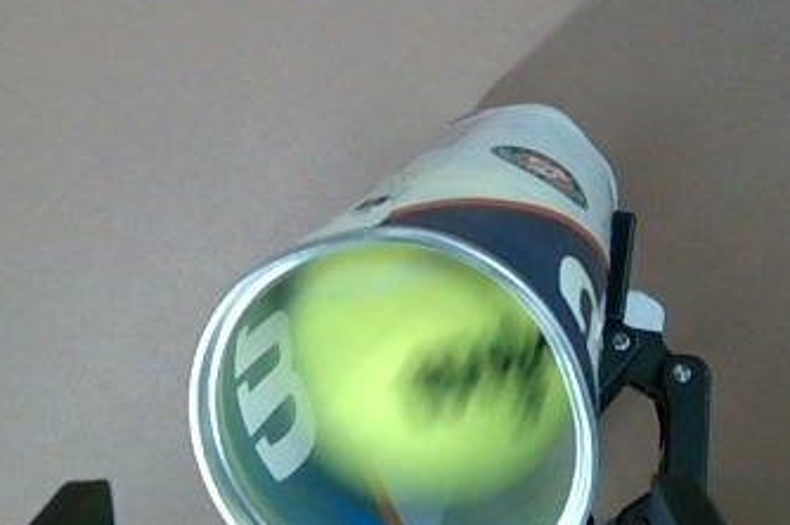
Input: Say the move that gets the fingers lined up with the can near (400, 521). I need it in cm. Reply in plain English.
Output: It needs 0.3 centimeters right and 0.6 centimeters down.
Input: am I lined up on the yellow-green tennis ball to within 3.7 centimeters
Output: yes
